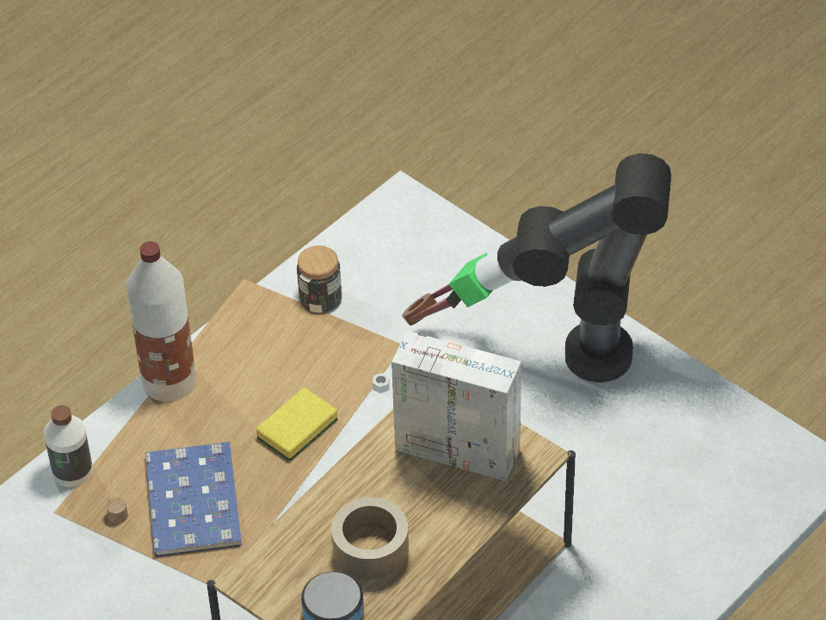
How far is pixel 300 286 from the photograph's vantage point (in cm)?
401.6

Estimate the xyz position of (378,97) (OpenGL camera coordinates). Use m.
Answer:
(-0.081, 0.496, -5.744)

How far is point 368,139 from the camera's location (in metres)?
5.652

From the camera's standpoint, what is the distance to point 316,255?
4002 millimetres

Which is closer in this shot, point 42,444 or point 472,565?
point 472,565

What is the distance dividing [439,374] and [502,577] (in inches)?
16.71

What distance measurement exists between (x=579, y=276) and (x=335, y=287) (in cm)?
42.7

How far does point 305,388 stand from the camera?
3906 millimetres

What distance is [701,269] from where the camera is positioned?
17.596 feet

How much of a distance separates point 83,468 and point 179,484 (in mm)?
151

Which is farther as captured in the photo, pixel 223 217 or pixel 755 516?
pixel 223 217

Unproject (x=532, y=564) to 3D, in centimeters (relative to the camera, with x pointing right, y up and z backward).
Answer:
(17.9, -38.2, -369.3)

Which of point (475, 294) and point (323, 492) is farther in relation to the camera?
point (475, 294)

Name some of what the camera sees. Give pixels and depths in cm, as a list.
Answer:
- book (193, 499): 377.9 cm

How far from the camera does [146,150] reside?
5.645 metres

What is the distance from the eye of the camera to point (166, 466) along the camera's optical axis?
12.546ft

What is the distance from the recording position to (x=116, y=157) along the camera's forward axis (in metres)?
5.632

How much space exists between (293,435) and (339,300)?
0.301m
